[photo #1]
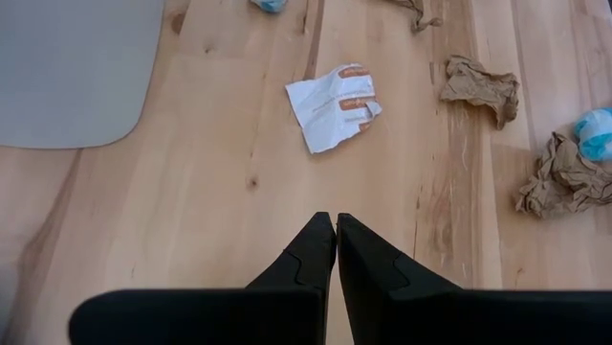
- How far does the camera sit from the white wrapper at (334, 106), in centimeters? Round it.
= 27
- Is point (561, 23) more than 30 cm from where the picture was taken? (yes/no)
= Yes
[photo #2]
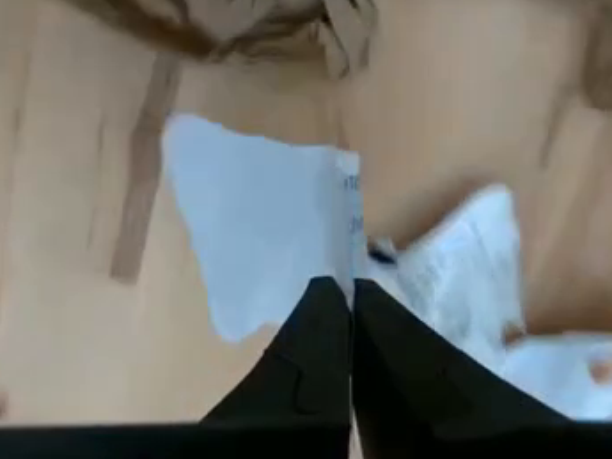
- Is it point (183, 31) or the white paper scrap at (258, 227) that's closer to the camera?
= point (183, 31)
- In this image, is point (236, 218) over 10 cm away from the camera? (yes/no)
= Yes
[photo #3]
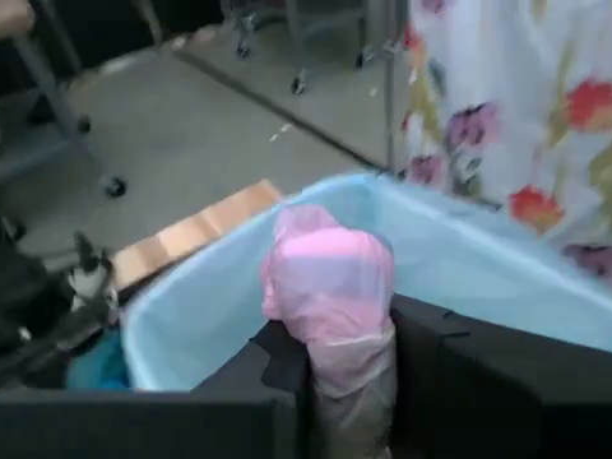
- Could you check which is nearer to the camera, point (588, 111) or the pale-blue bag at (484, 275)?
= pale-blue bag at (484, 275)
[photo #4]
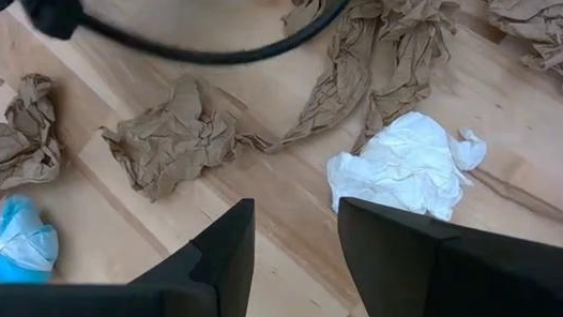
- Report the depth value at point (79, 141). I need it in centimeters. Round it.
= 25
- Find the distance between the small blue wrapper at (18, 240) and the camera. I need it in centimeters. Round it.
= 21
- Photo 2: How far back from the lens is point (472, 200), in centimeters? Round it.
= 18
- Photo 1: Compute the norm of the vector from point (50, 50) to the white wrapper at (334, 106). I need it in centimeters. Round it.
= 24
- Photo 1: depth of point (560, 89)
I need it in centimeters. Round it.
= 34
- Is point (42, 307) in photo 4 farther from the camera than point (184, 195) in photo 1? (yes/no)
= No
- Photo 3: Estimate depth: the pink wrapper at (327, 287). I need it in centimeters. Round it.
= 8
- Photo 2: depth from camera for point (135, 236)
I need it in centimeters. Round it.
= 19
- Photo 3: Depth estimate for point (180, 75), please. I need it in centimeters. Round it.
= 375
